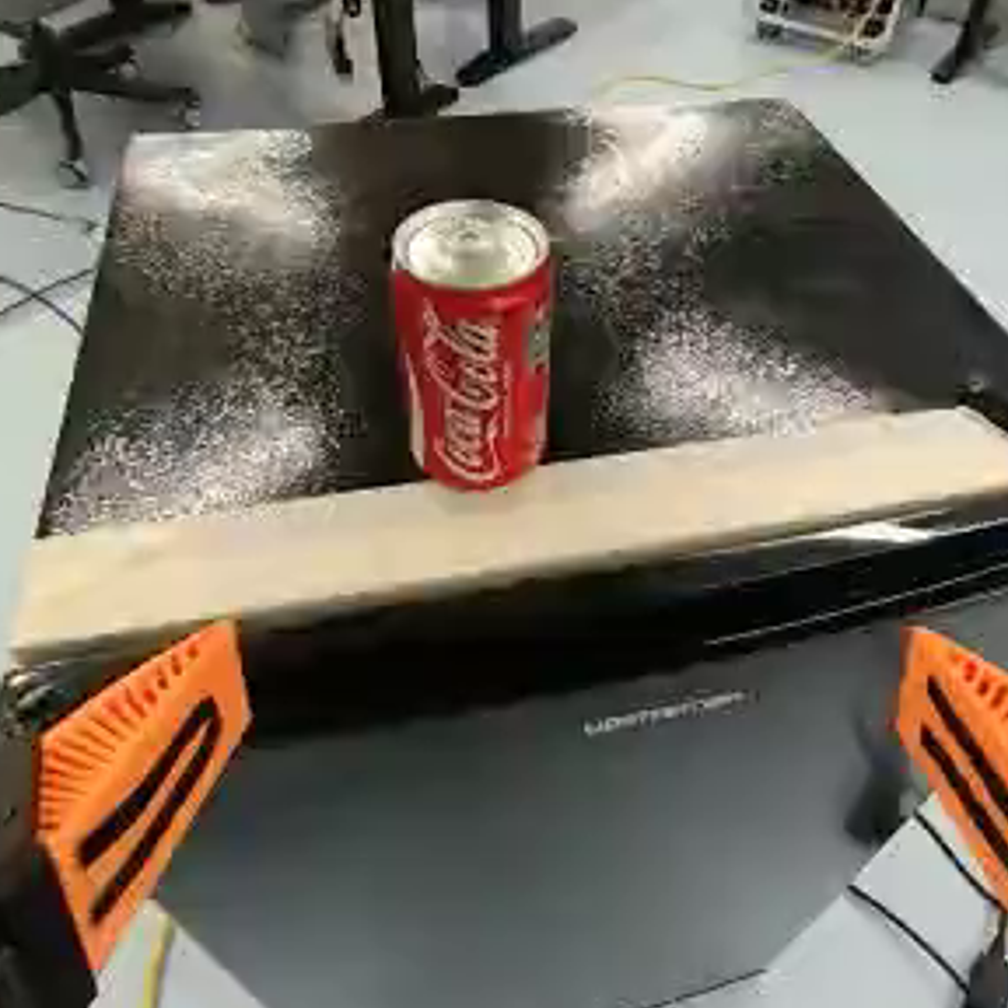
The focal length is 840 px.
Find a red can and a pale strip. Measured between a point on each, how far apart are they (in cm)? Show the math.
Red can: at (477, 376), depth ≈ 30.2 cm
Pale strip: at (572, 516), depth ≈ 34.3 cm
Gap across the image ≈ 6.3 cm
Depth gap = 34.3 - 30.2 = 4.1 cm
Straight-line distance = sqrt(gap across the image^2 + depth gap^2) = sqrt(6.3^2 + 4.1^2) = 7.5 cm
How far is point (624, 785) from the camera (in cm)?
40.7
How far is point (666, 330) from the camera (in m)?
0.443
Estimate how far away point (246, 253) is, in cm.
47.6
